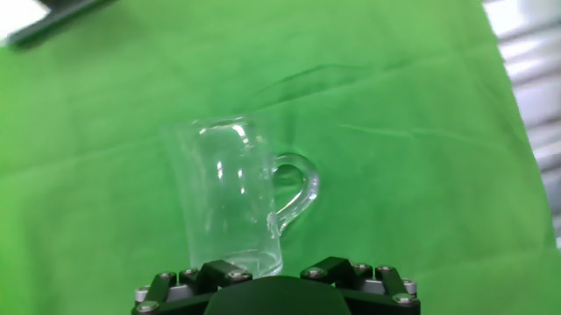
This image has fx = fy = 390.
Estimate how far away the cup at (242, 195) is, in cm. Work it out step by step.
True size ≈ 12.5 cm
Edges: (183, 208), (318, 180)
Apparent size = √((318 − 183)² + (208 − 180)²) = 138 px
Depth = focal length × true size / apparent size = 390 × 12.5 / 138 = 35.3 cm
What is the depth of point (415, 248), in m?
0.346
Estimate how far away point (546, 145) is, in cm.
34.4
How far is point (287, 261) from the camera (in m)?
0.354
